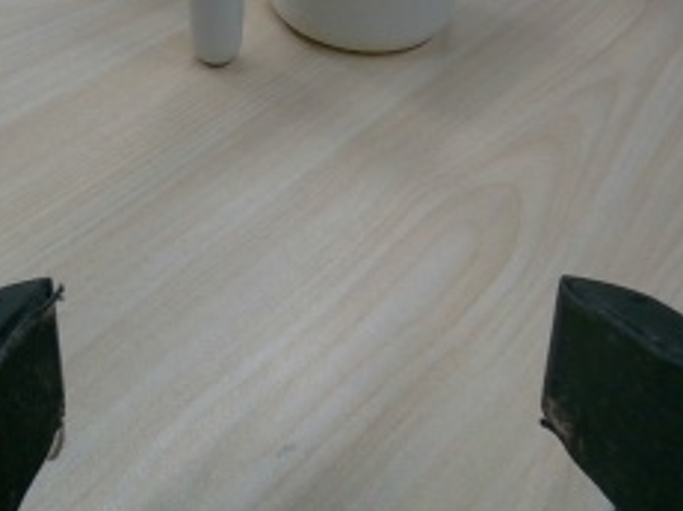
Which is nearer in depth, pixel (575, 364) or pixel (125, 503)? pixel (575, 364)
what depth is pixel (344, 143) at
Give it in m. 0.203
Depth-wise, pixel (270, 285) or pixel (628, 104): which comes first? pixel (270, 285)
How far back from the lens is pixel (631, 279) in m? 0.185
distance camera pixel (264, 234)
Give it in m. 0.175
